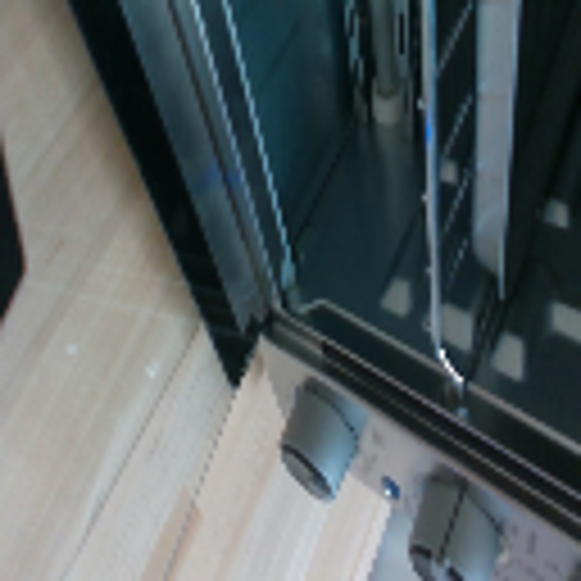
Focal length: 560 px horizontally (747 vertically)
The actual distance between the surface at <392, 283> and the surface at <497, 138> is close to 8 cm.
Relative to the camera, the surface at <415, 442> sits at a depth of 22 cm.
The segment joining the surface at <79, 129> and the surface at <415, 442> has a length of 15 cm.
In this image, the depth of the surface at <369, 229> is roughly 25 cm.
